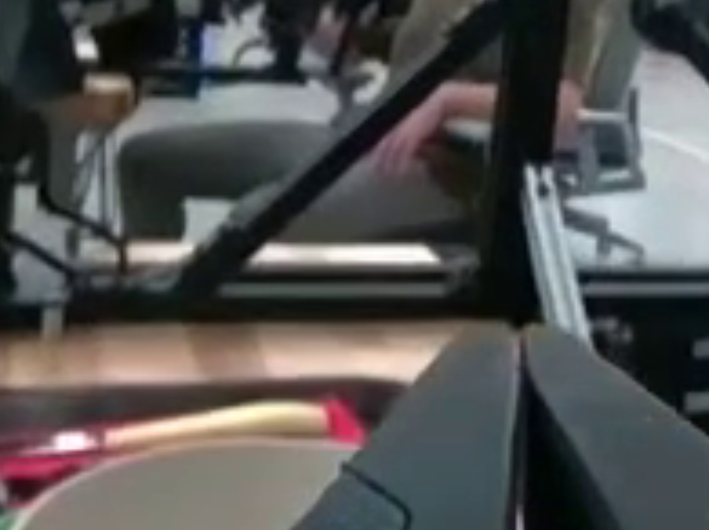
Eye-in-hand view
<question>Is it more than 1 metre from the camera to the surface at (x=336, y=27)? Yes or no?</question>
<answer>Yes</answer>
